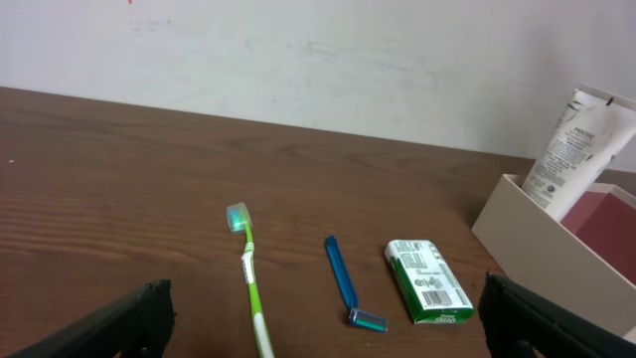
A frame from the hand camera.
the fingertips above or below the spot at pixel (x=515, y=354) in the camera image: above
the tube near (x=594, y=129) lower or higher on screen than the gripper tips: higher
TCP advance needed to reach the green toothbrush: 219 mm
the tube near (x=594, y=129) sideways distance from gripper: 261 mm to the right
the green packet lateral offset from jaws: 103 mm to the right
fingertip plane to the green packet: 146 mm
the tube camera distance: 304 mm
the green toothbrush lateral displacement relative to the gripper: 86 mm to the left
